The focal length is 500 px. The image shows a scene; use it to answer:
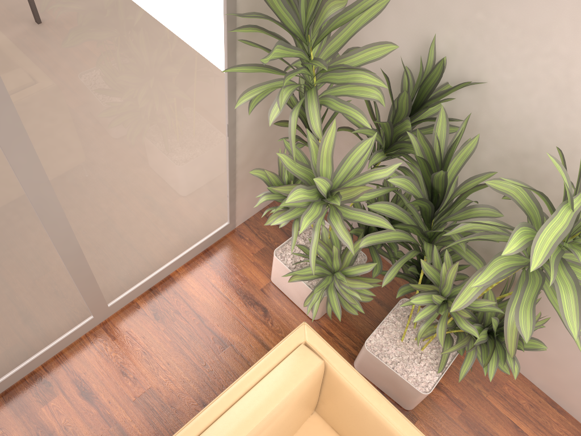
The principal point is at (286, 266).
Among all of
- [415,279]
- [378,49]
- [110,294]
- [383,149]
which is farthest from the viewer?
[110,294]

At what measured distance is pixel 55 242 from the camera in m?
2.22

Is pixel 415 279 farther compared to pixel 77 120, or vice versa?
pixel 415 279

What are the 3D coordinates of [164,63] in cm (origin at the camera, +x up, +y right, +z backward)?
(81, -49, -201)

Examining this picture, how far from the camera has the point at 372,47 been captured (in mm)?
1787

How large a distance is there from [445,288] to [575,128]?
85 cm

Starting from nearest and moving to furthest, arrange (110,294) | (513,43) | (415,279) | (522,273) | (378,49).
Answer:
(522,273) < (378,49) < (513,43) < (415,279) < (110,294)

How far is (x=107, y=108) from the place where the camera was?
1.95 metres

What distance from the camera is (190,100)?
7.41 ft

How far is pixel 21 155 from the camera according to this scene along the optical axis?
180 cm

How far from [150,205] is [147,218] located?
0.09 metres

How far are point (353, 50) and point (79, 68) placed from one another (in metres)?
0.97

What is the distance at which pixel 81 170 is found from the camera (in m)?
2.06

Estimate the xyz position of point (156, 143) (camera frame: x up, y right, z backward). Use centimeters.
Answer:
(56, -59, -228)

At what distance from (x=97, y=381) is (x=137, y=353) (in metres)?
0.26

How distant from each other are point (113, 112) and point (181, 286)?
1.38m

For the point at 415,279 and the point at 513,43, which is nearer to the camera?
the point at 513,43

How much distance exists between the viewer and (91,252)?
2464 mm

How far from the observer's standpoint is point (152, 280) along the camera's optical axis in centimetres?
306

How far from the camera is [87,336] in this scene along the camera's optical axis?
115 inches

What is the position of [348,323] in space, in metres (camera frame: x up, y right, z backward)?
(-0.36, 0.38, -3.12)

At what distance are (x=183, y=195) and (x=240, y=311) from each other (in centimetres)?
81

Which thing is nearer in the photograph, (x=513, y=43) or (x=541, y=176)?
(x=513, y=43)
